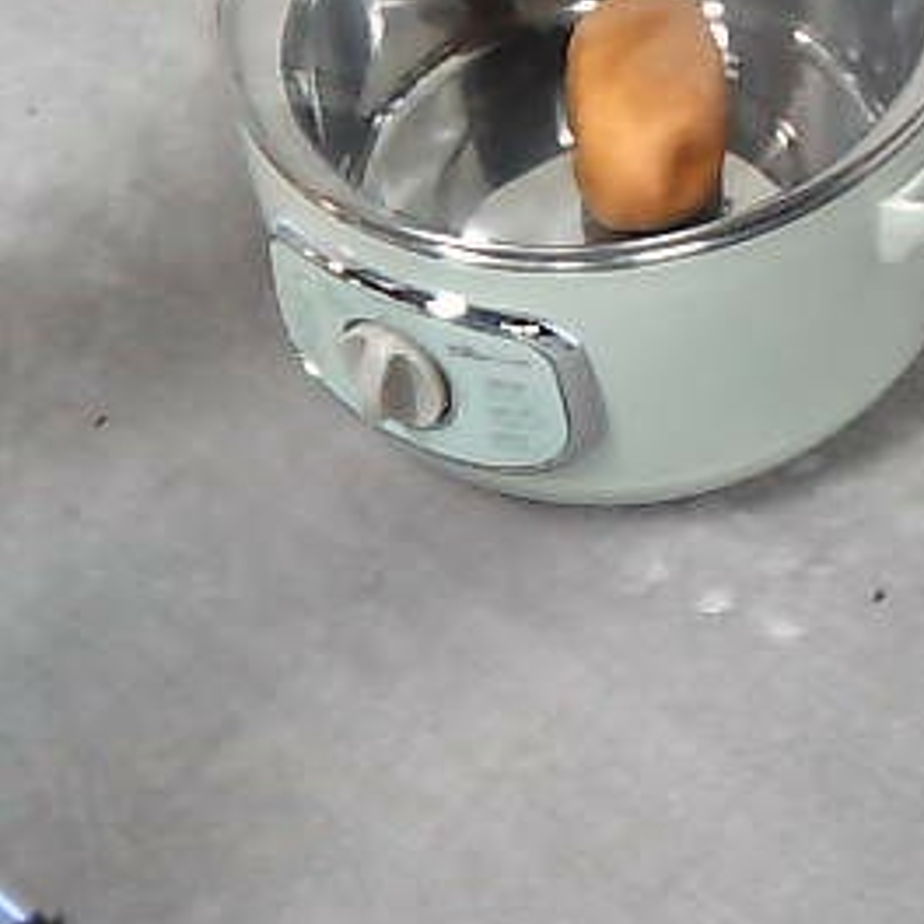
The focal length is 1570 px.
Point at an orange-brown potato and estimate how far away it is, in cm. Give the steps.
Position in the image: (649, 110)
Endpoints: (568, 108), (726, 108)
Size in the image = 726 - 568 = 158 px
True size ≈ 5.1 cm
Distance from the camera = focal length * true size / size in the image = 1570 * 5.1 / 158 = 50.7 cm
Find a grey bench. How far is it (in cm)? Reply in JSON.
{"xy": [785, 729], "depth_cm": 50.5}
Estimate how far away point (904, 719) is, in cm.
50.1
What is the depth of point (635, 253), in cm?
43.6
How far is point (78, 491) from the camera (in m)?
0.585
